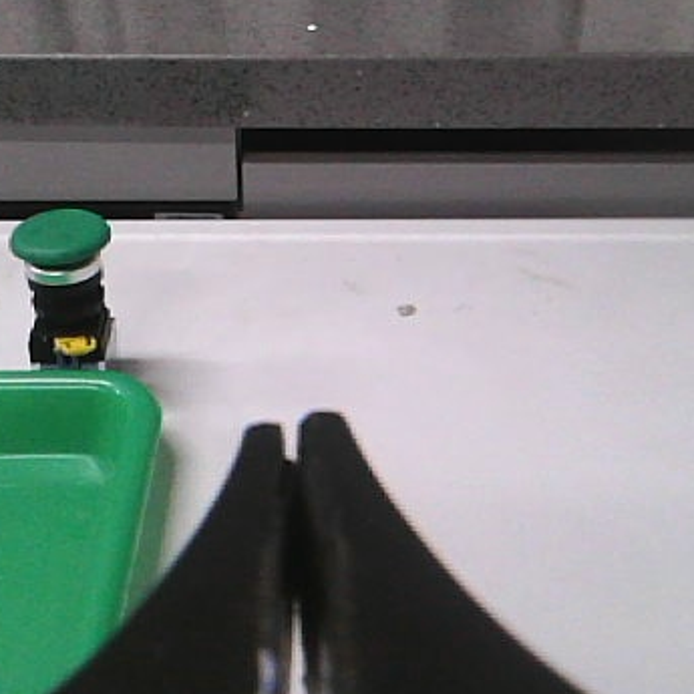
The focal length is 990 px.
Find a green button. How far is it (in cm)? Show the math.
Location: (61, 236)
Endpoints: (11, 239), (109, 239)
Span in the image = 109 - 11 = 98 px
True span ≈ 3.7 cm
Depth = focal length * true span / span in the image = 990 * 3.7 / 98 = 37.4 cm
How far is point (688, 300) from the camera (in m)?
0.482
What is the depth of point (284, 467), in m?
0.099
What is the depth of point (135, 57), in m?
0.508
